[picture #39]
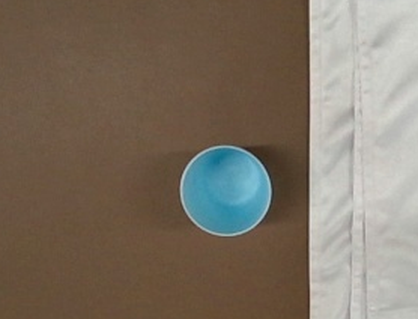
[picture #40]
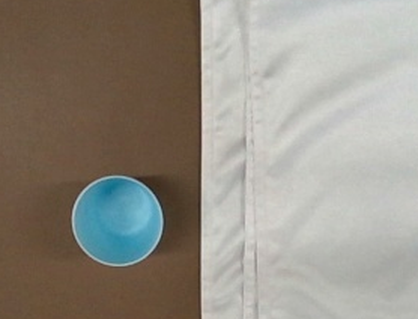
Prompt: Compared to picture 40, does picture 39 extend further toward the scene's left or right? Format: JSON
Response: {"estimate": "left"}

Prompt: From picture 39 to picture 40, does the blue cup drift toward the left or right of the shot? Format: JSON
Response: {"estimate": "left"}

